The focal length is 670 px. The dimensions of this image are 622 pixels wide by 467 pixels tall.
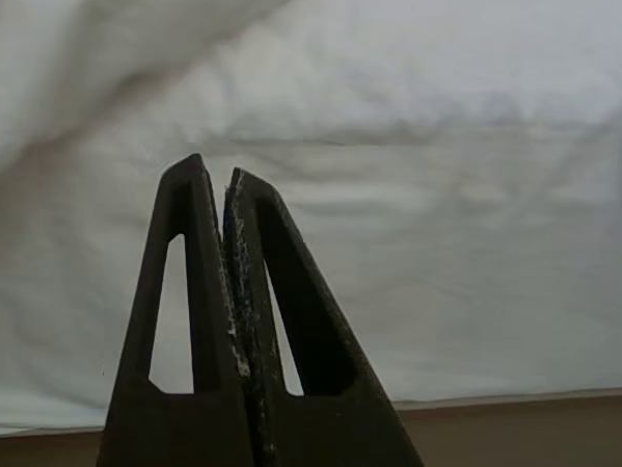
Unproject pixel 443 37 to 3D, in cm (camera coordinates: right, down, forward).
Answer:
(7.1, -10.9, 39.5)

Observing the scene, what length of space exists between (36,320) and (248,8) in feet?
0.76

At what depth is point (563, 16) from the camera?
422 mm

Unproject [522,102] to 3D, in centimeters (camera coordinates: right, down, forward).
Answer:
(11.2, -7.2, 39.6)

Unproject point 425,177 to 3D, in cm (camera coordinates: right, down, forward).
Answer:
(6.2, -3.2, 40.3)

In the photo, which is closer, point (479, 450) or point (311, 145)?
point (311, 145)

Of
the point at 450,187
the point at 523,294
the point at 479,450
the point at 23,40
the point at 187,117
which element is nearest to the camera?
the point at 23,40

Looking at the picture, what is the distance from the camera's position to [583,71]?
1.336ft

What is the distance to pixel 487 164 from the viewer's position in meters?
0.41

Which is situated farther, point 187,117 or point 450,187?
point 450,187

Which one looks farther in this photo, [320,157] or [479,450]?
[479,450]

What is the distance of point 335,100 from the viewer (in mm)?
374

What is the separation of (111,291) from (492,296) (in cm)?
24.4

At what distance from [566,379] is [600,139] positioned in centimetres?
18.9

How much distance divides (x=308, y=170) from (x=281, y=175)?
0.01m

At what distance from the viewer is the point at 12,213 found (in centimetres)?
35.4

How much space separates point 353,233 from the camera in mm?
412

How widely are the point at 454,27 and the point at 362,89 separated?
0.222 ft

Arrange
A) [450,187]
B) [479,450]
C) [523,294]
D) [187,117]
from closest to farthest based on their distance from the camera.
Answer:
[187,117]
[450,187]
[523,294]
[479,450]

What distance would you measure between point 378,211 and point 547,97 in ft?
0.36

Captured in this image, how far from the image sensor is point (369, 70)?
0.38 meters

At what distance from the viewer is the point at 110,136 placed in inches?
13.42

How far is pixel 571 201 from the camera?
43.1cm
